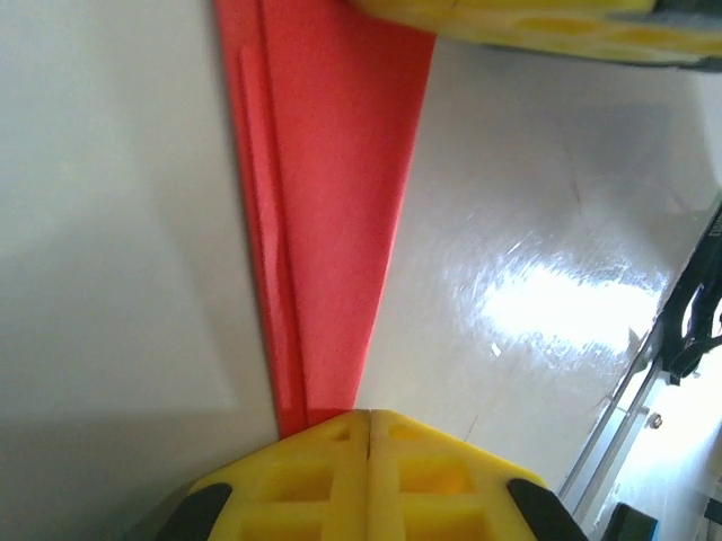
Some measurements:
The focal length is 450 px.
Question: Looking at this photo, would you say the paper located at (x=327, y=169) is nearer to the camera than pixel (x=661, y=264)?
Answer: yes

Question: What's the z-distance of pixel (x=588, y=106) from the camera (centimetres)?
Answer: 13.8 cm

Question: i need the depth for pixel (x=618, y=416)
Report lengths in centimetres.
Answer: 23.1 cm

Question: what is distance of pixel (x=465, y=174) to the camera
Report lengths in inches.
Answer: 4.0 in

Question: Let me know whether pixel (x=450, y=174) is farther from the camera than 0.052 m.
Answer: yes

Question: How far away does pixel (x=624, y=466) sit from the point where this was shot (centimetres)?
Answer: 24.8 cm

